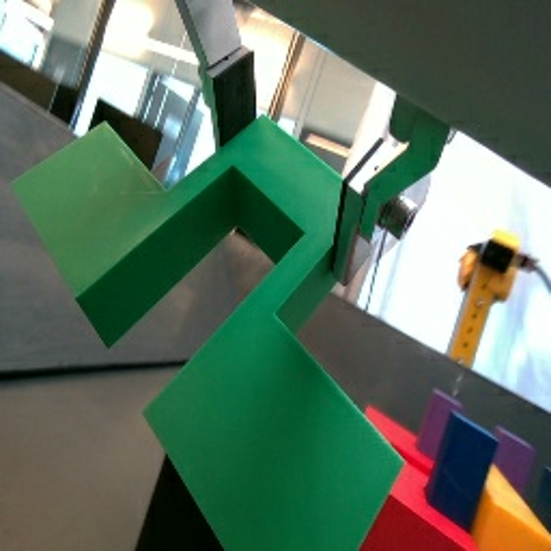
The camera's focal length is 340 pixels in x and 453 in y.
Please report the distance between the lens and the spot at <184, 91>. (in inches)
131.1
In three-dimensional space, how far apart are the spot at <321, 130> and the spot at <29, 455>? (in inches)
118.3
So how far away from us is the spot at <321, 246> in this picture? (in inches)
6.8
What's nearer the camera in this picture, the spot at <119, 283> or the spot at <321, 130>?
spot at <119, 283>
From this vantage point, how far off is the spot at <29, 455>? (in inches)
7.6
